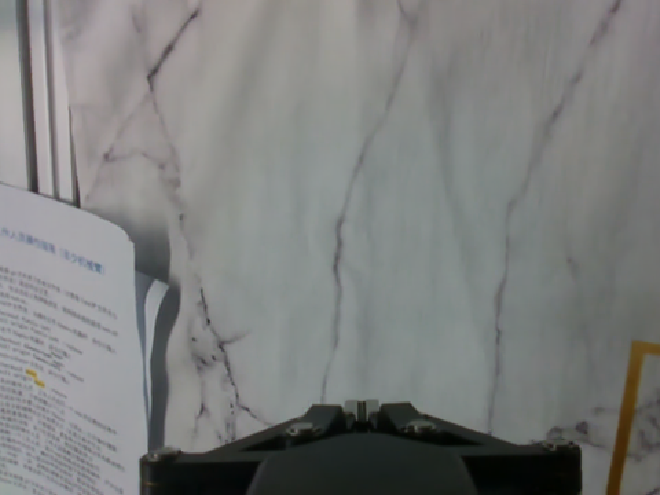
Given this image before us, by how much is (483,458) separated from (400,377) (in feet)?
0.700

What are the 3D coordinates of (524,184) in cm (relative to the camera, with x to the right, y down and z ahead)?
(8.6, -2.8, 27.0)

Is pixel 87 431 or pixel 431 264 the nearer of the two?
pixel 431 264

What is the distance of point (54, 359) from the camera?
454mm

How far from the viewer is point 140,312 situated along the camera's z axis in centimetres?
38.5

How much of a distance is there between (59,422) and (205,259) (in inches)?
7.93

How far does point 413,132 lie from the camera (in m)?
0.287

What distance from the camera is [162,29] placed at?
34.1 centimetres

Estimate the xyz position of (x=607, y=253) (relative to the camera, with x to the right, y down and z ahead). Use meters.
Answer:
(0.119, 0.003, 0.260)

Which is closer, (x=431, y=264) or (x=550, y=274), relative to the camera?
(x=550, y=274)

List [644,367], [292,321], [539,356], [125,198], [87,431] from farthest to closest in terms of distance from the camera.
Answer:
[87,431] > [125,198] > [292,321] > [539,356] > [644,367]

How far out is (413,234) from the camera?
0.301 meters

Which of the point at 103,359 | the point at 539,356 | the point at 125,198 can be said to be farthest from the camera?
the point at 103,359

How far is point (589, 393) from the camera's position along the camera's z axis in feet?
0.915

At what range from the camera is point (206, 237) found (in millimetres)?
362

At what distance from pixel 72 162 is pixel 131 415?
16.8 cm

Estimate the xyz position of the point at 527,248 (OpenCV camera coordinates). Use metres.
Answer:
(0.089, 0.000, 0.276)

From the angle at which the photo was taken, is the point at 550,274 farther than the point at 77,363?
No

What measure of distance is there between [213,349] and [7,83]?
21.4 cm

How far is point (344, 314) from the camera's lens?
0.332 meters

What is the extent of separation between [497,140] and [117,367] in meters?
0.286

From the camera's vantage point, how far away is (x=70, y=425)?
463mm

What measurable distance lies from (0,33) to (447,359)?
33.6 cm
